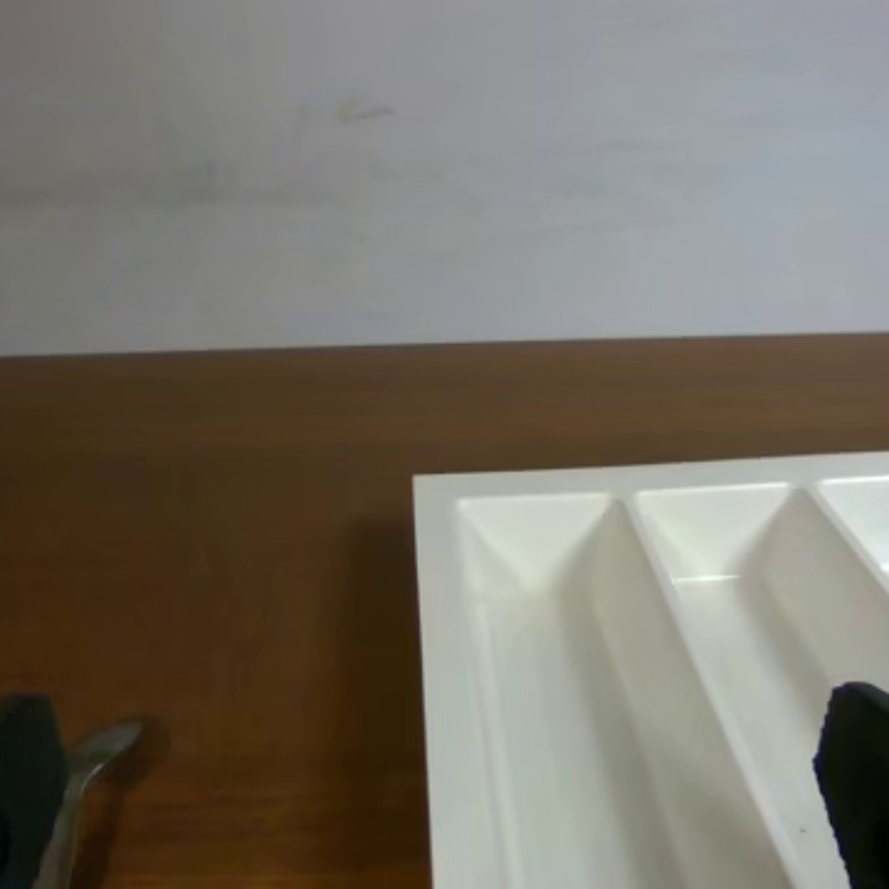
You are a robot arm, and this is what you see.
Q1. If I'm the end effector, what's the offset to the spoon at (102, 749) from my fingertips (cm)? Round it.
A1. left by 13cm, down by 16cm and forward by 14cm

